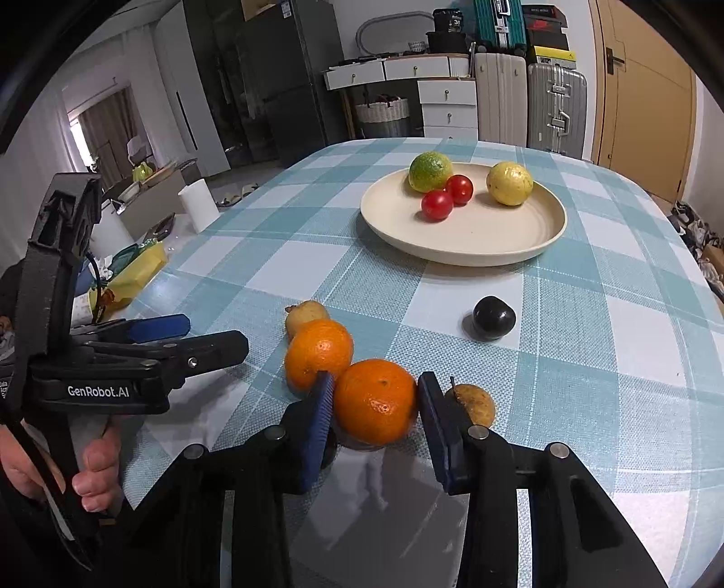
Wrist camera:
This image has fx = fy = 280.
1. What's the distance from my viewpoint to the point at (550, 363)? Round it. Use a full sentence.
The point at (550, 363) is at a depth of 15 centimetres.
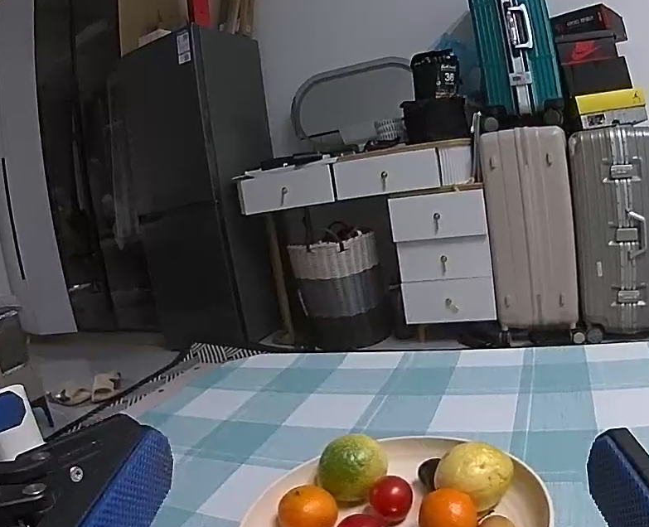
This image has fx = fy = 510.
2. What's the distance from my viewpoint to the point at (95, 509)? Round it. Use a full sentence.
The point at (95, 509) is at a depth of 8 centimetres.
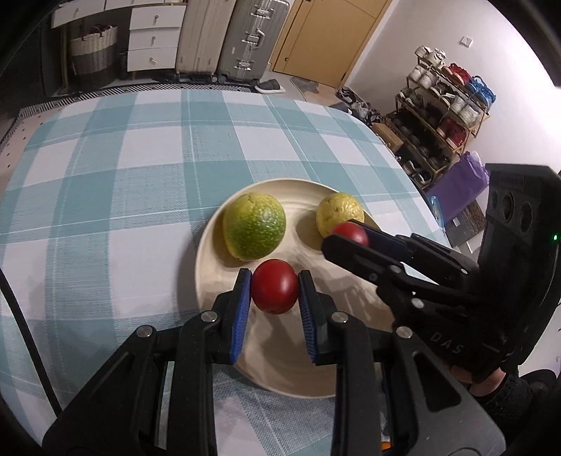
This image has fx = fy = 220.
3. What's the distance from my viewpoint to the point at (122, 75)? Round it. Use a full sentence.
The point at (122, 75) is at a depth of 102 centimetres.
